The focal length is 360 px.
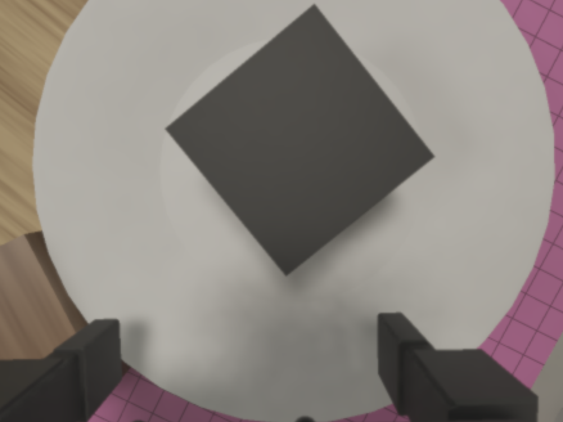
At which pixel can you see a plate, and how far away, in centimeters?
(188, 243), 17.7 centimeters

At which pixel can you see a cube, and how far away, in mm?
(300,140), 112 mm

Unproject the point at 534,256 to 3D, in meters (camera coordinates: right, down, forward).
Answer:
(0.108, 0.019, 0.154)

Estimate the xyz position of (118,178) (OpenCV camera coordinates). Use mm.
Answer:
(-75, -15, 168)

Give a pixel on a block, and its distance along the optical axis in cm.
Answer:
(21,299), 15.4 cm

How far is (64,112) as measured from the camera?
0.156 meters

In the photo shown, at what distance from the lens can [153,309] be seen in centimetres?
16.9

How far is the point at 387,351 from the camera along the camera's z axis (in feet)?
0.399

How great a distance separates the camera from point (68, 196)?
0.526 feet

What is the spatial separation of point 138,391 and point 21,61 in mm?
173

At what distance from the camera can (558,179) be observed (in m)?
0.176

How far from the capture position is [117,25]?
0.154 meters

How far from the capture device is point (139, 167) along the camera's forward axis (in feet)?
0.560

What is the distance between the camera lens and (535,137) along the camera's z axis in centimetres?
15.2
